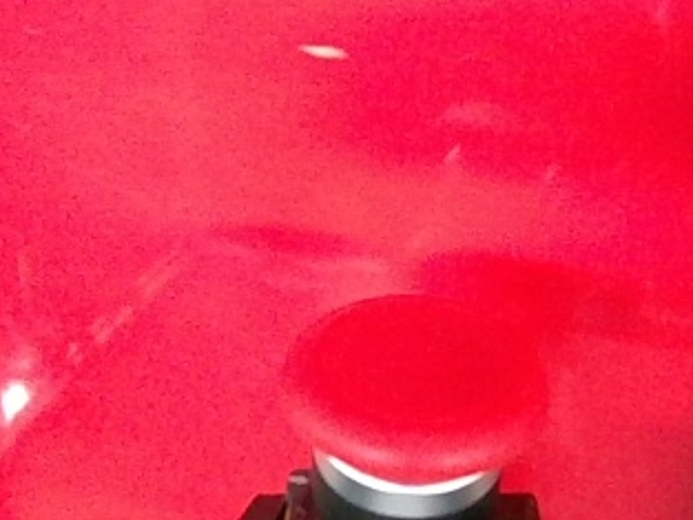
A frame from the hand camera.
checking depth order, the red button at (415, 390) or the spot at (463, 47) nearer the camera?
red button
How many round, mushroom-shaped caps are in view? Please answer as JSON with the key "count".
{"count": 1}
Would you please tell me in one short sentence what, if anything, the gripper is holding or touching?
No gripper fingers can be clearly made out, and nothing can be seen being held.
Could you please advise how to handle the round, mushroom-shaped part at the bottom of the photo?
Avoid bumping or pressing its rounded cap unless you mean to, as it looks like a push button.
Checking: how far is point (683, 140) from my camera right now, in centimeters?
15.8
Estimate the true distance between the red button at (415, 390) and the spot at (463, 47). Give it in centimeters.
7.2
